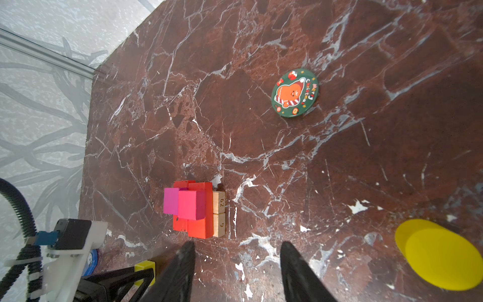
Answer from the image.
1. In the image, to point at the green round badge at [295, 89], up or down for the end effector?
That's a move up.
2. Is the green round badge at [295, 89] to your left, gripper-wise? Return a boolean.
false
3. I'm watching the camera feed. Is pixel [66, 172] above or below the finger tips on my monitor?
Pixel [66, 172] appears above the finger tips in the picture.
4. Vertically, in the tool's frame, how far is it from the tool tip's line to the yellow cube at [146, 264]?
Offset is 0.192m down.
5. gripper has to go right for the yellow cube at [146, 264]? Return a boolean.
false
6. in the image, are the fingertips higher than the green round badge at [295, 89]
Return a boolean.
False.
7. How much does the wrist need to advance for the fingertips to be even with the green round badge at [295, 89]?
Looks like 0.124m.
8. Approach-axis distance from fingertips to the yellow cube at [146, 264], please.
The yellow cube at [146, 264]: 0.111m.
